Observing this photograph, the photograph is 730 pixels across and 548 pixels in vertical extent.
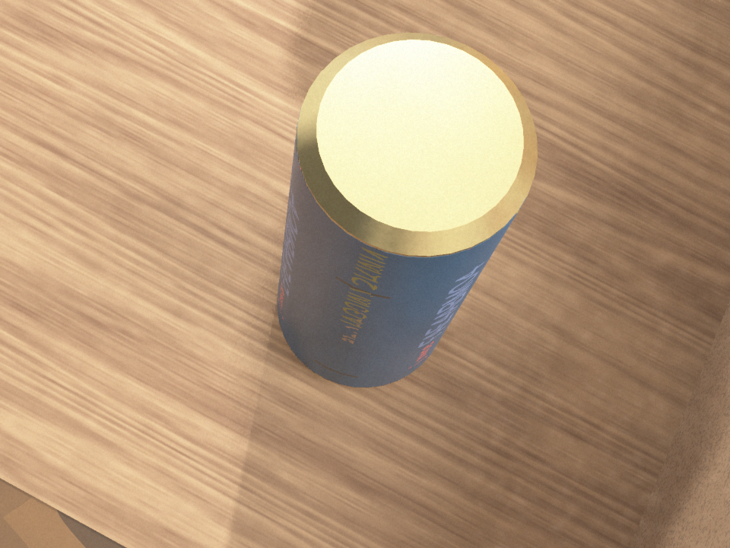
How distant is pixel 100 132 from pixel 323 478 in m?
0.133

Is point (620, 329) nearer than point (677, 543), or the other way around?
point (677, 543)

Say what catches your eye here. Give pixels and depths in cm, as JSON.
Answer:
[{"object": "can", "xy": [397, 202], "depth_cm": 26.0}]

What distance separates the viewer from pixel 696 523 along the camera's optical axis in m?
0.324

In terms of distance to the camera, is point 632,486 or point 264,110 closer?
point 632,486

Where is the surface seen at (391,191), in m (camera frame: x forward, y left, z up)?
(0.260, -0.006, 0.017)

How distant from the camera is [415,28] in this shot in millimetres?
425

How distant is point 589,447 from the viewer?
0.385 metres

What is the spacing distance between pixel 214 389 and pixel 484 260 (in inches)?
4.91

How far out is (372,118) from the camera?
26.5 centimetres

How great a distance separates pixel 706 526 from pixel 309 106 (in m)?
0.149

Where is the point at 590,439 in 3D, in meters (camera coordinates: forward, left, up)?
(0.386, -0.071, -0.052)

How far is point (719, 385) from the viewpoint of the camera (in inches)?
14.45

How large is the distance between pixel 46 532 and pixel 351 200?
0.540ft

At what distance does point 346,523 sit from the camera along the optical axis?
0.371 metres

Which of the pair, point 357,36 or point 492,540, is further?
point 357,36

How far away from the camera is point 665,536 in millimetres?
345

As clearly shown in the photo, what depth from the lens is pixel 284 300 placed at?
35.5 cm
